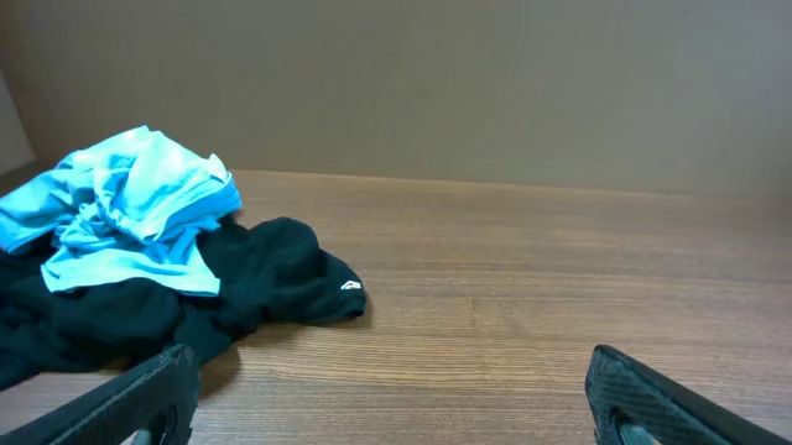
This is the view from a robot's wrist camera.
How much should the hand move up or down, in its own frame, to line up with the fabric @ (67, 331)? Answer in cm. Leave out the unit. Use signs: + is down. 11.3
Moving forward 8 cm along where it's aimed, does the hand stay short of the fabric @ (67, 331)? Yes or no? Yes.
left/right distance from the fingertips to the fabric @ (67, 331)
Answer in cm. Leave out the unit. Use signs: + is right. -22.4
